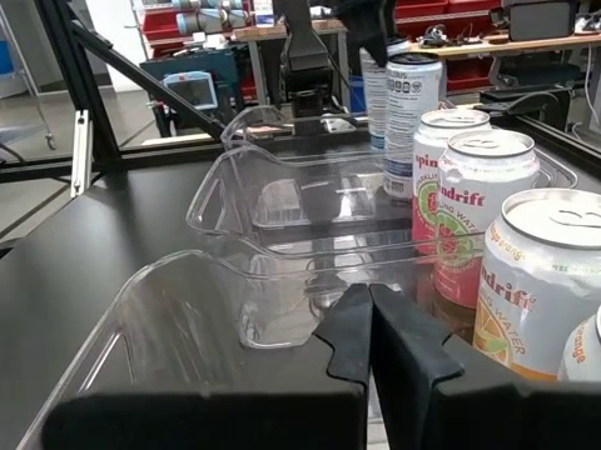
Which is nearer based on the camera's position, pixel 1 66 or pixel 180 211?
pixel 180 211

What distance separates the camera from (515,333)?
174mm

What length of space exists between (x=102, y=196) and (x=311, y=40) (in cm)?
41.1

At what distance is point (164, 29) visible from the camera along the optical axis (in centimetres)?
301.4

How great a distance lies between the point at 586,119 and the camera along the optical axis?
3.05 metres

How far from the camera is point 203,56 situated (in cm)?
239.7

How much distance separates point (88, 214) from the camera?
0.59 metres

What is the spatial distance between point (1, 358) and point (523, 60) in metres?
2.82

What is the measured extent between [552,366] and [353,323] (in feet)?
0.47

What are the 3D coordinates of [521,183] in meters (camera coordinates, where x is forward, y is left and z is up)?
(0.244, -0.139, 0.026)

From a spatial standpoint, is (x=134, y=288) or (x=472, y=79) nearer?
(x=134, y=288)

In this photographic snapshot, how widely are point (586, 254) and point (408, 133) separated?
292mm

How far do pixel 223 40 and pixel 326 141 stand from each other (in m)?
2.35

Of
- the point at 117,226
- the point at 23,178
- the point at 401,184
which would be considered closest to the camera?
the point at 401,184

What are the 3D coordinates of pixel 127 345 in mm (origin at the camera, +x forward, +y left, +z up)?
(191, 79, -56)

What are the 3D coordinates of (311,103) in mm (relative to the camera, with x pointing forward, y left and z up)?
(704, -20, 212)

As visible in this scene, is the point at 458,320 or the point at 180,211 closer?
the point at 458,320

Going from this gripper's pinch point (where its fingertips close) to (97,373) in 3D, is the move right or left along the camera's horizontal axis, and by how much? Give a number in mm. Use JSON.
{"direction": "left", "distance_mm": 98}

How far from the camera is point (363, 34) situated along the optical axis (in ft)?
1.34

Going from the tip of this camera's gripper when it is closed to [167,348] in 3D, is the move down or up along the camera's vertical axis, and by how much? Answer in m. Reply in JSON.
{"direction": "down", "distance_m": 0.048}

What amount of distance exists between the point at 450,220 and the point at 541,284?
4.73 inches

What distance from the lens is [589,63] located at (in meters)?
2.82

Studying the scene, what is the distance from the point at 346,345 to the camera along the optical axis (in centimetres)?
6.9

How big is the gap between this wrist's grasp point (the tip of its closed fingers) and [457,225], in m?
0.19

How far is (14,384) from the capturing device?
31.4cm

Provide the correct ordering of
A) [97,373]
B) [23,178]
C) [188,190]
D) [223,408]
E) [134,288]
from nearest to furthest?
[223,408] → [97,373] → [134,288] → [188,190] → [23,178]

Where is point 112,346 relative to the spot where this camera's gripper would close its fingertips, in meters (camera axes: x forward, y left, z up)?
(0.072, 0.099, -0.034)
